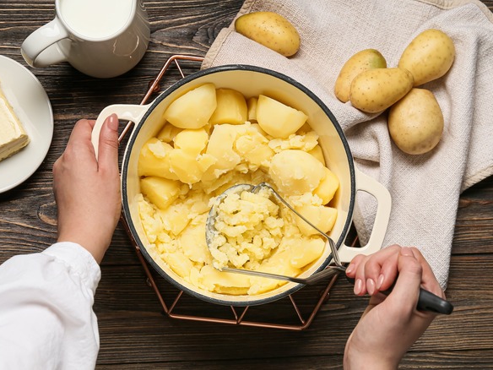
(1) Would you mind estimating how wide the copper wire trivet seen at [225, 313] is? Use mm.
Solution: 237 mm
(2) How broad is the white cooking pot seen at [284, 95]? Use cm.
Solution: 23.7 cm
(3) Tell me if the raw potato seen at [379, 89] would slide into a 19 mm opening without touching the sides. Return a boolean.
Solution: false
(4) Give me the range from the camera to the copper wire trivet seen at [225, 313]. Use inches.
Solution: 36.9 in
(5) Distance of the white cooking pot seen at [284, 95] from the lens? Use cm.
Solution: 83.4 cm
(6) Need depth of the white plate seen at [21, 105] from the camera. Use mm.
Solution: 913 mm
